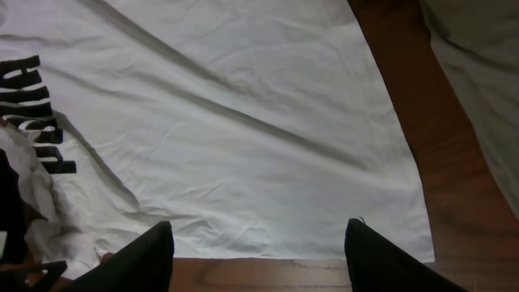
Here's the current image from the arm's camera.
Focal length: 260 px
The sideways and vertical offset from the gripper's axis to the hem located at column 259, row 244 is 2 millimetres right and 175 millimetres down.
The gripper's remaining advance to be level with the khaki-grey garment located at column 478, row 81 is 152 millimetres.
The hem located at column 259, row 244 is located 245 millimetres from the end effector's fingertips.
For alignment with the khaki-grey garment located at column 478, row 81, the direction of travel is right.
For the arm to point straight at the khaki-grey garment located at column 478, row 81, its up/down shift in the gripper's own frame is 29 millimetres up.
